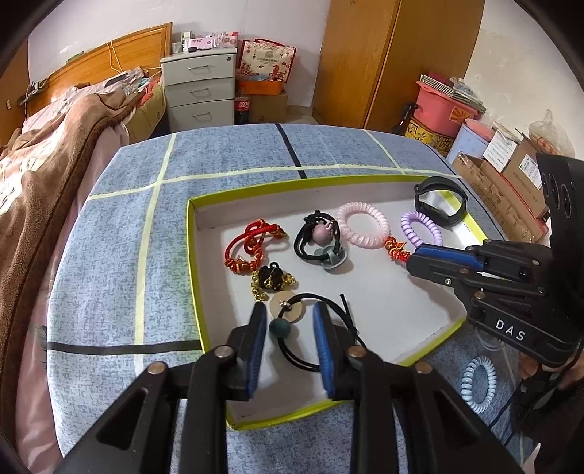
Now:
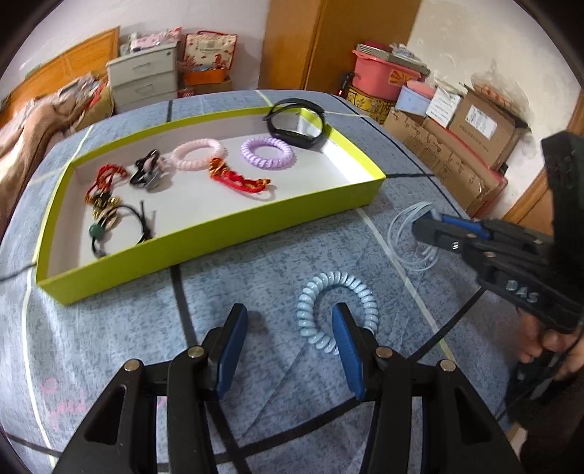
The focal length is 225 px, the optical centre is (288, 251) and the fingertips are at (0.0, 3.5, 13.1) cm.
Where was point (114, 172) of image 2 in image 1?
[265, 231]
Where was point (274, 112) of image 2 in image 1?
[424, 189]
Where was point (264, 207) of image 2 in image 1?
[462, 318]
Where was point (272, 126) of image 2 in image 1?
[417, 197]
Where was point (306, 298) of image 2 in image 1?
[468, 380]
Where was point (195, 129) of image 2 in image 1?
[351, 189]
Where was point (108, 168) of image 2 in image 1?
[260, 227]
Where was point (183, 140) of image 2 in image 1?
[339, 200]
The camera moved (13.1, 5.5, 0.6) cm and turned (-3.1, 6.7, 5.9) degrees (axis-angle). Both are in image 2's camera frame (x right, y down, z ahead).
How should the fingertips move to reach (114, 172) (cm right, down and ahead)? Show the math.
Match in image 1: (265, 231)
Lens distortion: too large to triangulate
Depth ≈ 15.6 cm
Right of the camera ≈ -16.6 cm
Down from the camera ≈ -7.5 cm
From the fingertips = (right, down, depth) − fingertips = (-16.6, -7.5, 15.6) − (0.0, 3.5, 13.1) = (-16.6, -11.0, 2.5) cm
Between the fingers? no
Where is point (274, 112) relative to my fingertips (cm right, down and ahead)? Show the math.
Match in image 1: (424, 189)
Lens distortion: too large to triangulate
Depth ≈ 20.4 cm
Right of the camera ≈ -1.5 cm
Down from the camera ≈ -14.6 cm
From the fingertips = (right, down, depth) − fingertips = (-1.5, -14.6, 20.4) − (0.0, 3.5, 13.1) = (-1.5, -18.1, 7.3) cm
Between the fingers? no
